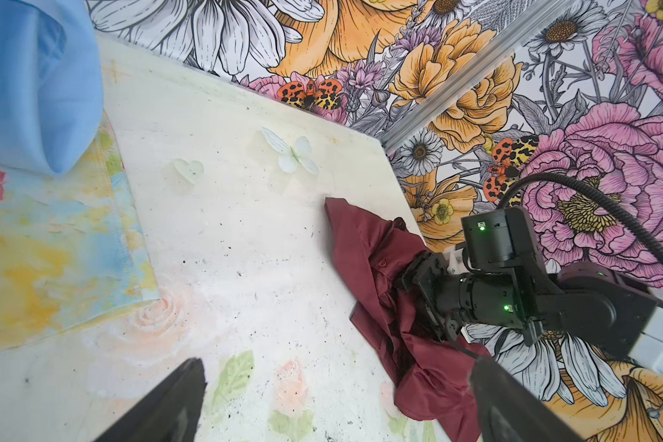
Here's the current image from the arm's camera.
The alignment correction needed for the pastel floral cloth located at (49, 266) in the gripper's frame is 217 mm left and 41 mm down.
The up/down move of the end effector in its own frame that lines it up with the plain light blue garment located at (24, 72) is 83 mm up.
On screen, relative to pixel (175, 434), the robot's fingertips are higher.
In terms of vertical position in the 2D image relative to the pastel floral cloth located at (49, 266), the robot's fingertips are further down.
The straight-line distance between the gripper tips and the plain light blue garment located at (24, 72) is 265 mm.
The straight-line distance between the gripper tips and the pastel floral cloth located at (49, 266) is 250 mm.
